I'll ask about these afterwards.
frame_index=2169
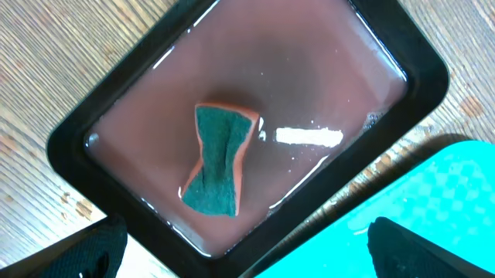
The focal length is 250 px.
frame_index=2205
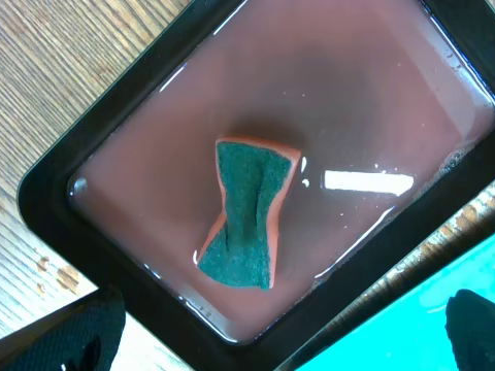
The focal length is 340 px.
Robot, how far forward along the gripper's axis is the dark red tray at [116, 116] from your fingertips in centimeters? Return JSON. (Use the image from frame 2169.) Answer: {"result_cm": 13.5}
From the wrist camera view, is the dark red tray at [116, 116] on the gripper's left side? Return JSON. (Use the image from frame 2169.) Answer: {"result": true}
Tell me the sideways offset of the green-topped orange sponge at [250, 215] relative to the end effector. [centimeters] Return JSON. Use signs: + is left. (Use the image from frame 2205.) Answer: {"left_cm": 2.2}
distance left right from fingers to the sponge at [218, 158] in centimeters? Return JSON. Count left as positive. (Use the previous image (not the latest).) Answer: {"left_cm": 2.4}
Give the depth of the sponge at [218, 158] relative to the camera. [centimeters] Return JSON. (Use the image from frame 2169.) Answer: {"result_cm": 20.5}
